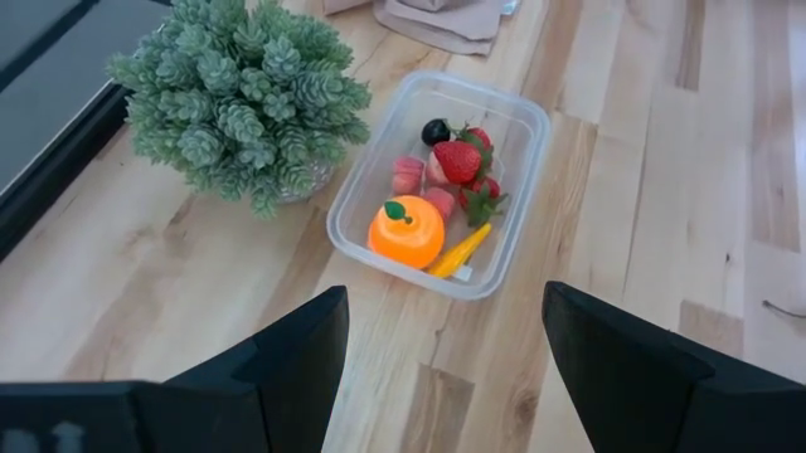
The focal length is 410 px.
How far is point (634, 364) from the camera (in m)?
0.069
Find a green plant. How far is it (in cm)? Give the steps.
Pixel: (244, 101)
Edges: (165, 162), (323, 23)
Span in the image = sqrt((323 - 165)^2 + (162 - 23)^2) = 210 px
True span: about 12.9 cm
Depth = focal length * true span / span in the image = 410 * 12.9 / 210 = 25.2 cm
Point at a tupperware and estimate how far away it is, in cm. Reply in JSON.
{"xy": [435, 95], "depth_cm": 38.8}
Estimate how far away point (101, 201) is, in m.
0.330
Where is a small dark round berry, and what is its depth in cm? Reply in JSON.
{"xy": [435, 134], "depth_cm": 34.5}
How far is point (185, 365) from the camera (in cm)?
27.8
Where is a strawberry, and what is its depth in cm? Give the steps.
Pixel: (457, 155)
Edges: (451, 141), (470, 180)
Span in the image = sqrt((470 - 451)^2 + (180 - 141)^2) = 43 px
True span: about 3.3 cm
Depth = focal length * true span / span in the image = 410 * 3.3 / 43 = 31.5 cm
